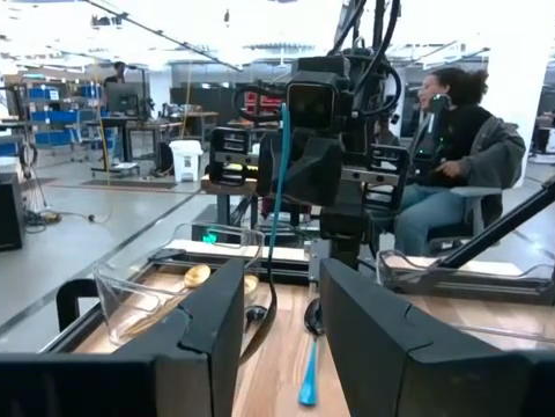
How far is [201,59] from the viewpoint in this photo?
532.4 cm

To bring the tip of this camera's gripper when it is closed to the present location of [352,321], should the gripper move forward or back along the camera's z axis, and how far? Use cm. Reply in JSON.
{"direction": "back", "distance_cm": 2.8}

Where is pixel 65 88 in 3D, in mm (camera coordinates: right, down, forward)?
(-3032, -1713, 5122)

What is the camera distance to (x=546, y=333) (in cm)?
57.0

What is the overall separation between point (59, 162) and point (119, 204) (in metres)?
2.117

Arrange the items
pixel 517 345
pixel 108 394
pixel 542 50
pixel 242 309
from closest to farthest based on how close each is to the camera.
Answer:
1. pixel 108 394
2. pixel 242 309
3. pixel 517 345
4. pixel 542 50

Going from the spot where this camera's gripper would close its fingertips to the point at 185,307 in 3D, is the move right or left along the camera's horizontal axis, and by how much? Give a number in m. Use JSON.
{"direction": "left", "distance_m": 0.020}

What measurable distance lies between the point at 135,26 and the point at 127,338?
560.7 centimetres

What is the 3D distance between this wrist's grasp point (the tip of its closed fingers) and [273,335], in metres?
0.460

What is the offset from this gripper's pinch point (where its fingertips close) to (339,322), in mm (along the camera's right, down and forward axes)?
(12, 7, -20)

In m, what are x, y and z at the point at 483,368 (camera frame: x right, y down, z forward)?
(0.024, 0.019, 0.045)

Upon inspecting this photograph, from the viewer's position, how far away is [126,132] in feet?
17.667

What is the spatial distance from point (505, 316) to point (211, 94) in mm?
5328

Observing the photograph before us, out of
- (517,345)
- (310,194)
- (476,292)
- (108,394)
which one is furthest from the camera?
(476,292)

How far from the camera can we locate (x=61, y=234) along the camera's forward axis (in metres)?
3.350

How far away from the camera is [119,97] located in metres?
5.173

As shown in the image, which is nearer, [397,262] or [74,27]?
[397,262]

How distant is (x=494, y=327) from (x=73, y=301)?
0.652 meters

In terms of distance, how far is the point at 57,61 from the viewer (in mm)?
5041

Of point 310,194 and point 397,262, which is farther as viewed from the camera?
point 397,262

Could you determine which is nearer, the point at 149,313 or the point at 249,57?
the point at 149,313

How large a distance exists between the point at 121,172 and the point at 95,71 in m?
1.448

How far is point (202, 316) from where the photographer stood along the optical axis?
68 mm

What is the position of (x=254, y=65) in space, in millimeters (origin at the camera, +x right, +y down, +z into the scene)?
(-329, -2035, 5328)

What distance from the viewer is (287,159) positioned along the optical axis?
1.085 feet

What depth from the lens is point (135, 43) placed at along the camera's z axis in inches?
202.79

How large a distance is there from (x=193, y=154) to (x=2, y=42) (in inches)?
115.19
